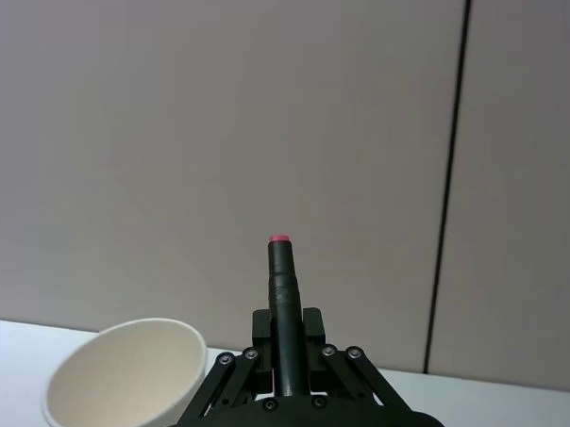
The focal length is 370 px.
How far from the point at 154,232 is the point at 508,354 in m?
0.34

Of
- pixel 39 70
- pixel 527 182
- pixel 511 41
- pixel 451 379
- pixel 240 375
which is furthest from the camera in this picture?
pixel 451 379

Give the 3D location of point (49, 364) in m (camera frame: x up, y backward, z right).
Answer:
(-0.157, -0.379, -0.244)

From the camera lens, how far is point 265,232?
0.33 meters

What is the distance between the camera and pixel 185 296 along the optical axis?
1.276ft

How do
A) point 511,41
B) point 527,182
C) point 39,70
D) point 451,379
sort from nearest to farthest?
point 511,41 → point 527,182 → point 39,70 → point 451,379

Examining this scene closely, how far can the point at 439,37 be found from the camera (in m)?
0.24

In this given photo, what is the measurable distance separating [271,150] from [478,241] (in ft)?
0.58

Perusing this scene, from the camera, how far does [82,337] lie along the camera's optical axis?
410mm

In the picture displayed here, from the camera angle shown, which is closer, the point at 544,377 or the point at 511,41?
the point at 511,41

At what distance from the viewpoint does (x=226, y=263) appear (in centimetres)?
35.8

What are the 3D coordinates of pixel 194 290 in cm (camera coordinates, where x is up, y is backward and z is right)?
(-8.0, -38.3, -9.3)

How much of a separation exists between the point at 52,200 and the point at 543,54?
428 millimetres

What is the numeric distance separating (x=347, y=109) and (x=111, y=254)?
0.920 feet

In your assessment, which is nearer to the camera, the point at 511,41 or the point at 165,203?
the point at 511,41

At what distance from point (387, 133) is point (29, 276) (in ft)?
1.38

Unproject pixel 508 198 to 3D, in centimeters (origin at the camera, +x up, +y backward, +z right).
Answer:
(1.1, -27.3, 16.3)

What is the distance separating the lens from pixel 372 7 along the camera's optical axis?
24.0cm

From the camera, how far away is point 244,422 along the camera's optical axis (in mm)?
109

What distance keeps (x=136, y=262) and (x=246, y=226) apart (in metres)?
0.14

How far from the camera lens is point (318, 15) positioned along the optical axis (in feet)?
0.82

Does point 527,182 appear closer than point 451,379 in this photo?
Yes

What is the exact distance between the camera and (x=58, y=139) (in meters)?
0.34
